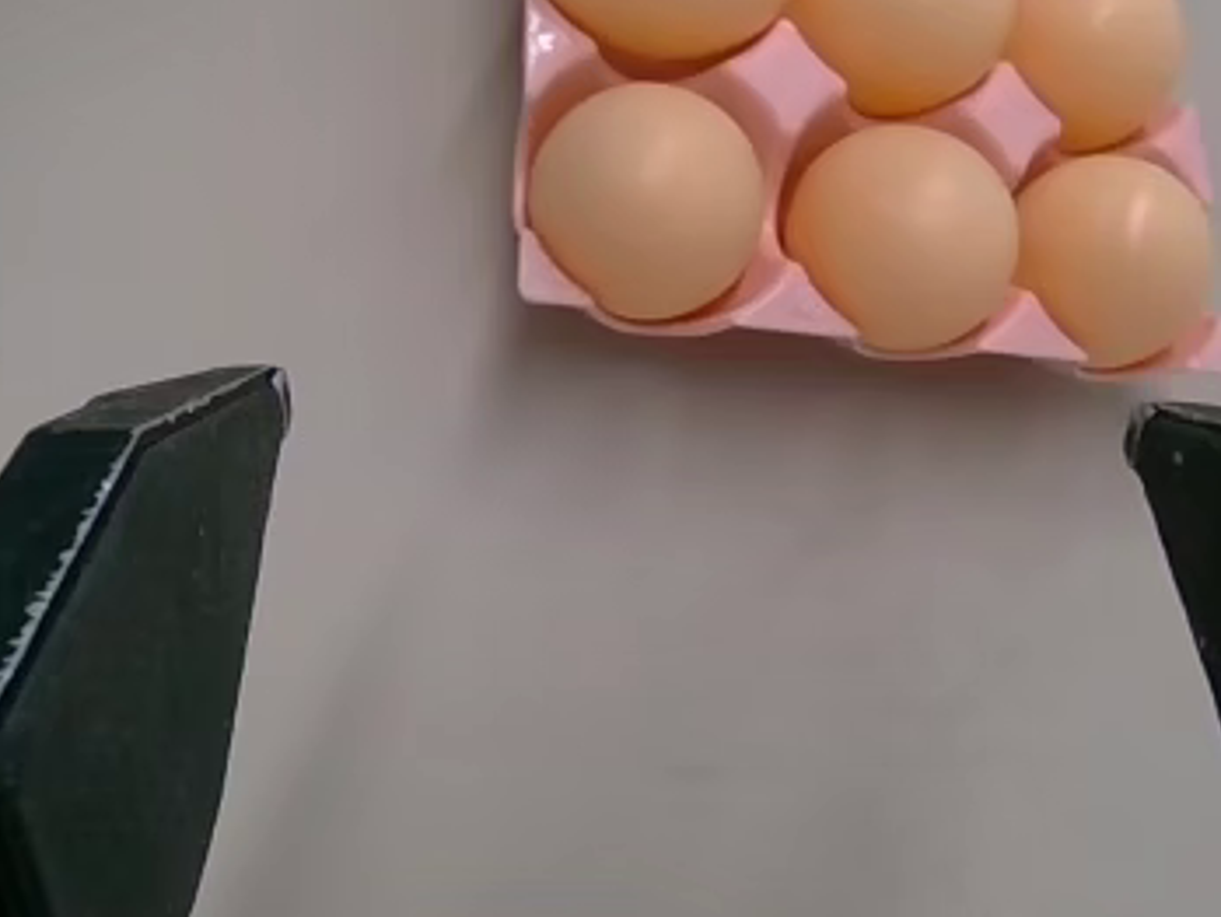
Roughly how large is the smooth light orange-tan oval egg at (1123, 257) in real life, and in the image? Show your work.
True size ≈ 3.8 cm
Opposite edges: (1049, 172), (1189, 333)
Size in the image = √((1189 − 1049)² + (333 − 172)²) = 213 px
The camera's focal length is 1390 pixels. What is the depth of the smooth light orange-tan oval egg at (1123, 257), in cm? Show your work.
Distance from the camera = focal length × true size ÷ size in the image = 1390 × 3.8 ÷ 213 = 24.8 cm
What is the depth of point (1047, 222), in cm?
24.5
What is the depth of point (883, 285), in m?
0.23
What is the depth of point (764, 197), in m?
0.23
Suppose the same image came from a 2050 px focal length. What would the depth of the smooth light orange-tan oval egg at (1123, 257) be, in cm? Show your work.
Distance from the camera = focal length × true size ÷ size in the image = 2050 × 3.8 ÷ 213 = 36.6 cm
